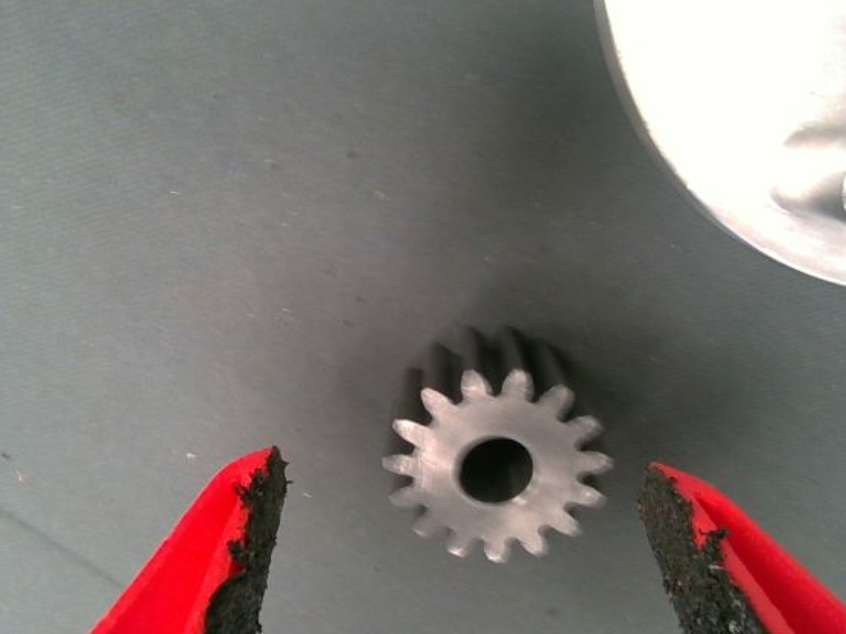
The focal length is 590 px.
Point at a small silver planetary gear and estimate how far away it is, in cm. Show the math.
Location: (498, 465)
Endpoints: (415, 524), (566, 412)
Span in the image = √((566 - 415)² + (524 - 412)²) = 188 px
Physical span ≈ 3.6 cm
Distance = focal length × physical span / span in the image = 590 × 3.6 / 188 = 11.3 cm
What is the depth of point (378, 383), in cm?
13.2
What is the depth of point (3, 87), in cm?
11.4
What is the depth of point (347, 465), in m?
0.140
